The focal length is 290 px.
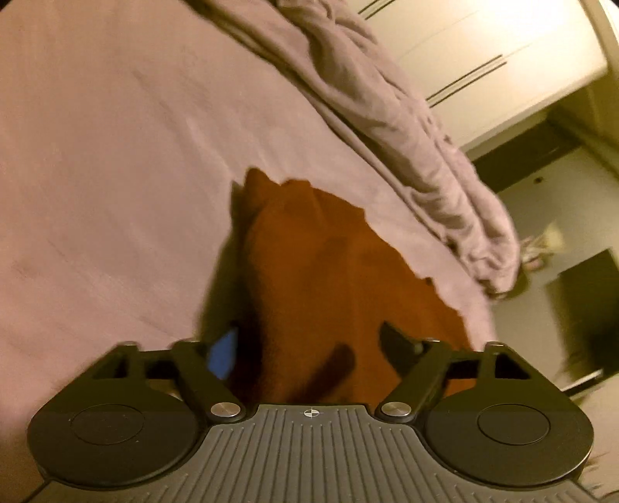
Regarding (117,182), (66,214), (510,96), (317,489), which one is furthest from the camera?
(510,96)

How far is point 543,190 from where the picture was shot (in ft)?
7.461

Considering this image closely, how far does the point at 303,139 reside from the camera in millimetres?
359

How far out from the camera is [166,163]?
18.6 centimetres

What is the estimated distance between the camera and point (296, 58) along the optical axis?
0.405 m

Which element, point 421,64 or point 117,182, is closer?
point 117,182

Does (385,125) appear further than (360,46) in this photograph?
No

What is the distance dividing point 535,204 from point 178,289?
3241 millimetres

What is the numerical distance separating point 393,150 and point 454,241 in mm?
306

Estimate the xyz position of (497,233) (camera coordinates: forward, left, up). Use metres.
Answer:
(0.773, -0.587, 0.072)

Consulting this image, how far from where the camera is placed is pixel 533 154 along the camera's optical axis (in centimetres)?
262.8

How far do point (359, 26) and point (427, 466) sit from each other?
87.9cm

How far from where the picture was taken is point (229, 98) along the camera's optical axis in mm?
277

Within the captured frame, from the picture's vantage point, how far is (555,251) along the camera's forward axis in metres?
1.669

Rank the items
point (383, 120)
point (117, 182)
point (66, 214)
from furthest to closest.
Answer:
point (383, 120) → point (117, 182) → point (66, 214)

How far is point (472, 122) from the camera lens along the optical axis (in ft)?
5.840

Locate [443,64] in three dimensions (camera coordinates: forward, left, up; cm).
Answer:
(154.8, -93.8, 135.5)

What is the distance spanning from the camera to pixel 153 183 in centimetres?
17.2

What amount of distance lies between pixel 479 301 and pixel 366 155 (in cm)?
53.7

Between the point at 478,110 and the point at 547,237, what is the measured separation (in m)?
1.130

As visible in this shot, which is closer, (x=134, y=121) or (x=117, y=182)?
(x=117, y=182)

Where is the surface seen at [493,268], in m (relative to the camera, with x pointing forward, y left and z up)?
(0.774, -0.571, -0.037)

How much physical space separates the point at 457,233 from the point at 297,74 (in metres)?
0.520
